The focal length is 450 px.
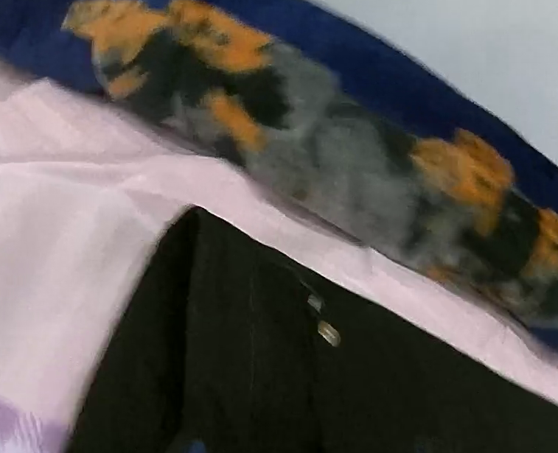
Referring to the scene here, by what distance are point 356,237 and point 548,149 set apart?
0.258 m

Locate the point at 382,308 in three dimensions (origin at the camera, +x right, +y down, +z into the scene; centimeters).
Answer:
(6.4, 4.9, 27.0)

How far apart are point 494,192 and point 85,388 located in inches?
10.84

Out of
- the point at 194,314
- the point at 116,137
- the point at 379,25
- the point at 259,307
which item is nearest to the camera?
the point at 194,314

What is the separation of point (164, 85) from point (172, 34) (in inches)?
1.21

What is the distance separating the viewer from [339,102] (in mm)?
265

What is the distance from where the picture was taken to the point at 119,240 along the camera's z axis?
20.1 centimetres

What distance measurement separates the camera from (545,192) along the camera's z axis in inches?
12.57

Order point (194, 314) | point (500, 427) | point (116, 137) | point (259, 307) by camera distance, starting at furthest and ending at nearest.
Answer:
1. point (500, 427)
2. point (116, 137)
3. point (259, 307)
4. point (194, 314)

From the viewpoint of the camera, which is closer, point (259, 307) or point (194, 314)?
point (194, 314)

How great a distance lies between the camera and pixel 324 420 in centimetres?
19.4

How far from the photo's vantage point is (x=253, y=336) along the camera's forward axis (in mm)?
196

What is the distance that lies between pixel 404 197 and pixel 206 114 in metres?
0.133

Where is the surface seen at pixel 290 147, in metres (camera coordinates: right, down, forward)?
(0.007, -0.047, 0.268)

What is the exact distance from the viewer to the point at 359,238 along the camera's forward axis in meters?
0.305

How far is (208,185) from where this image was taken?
0.831ft

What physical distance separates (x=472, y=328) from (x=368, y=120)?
0.185 m

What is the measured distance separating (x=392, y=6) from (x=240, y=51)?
0.597 feet

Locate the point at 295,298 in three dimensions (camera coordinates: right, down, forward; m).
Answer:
(0.009, 0.036, 0.227)

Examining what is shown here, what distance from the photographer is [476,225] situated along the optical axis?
295 mm

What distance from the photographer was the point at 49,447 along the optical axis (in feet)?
0.449

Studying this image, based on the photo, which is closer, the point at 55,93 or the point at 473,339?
the point at 55,93

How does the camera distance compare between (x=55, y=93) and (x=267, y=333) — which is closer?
(x=267, y=333)
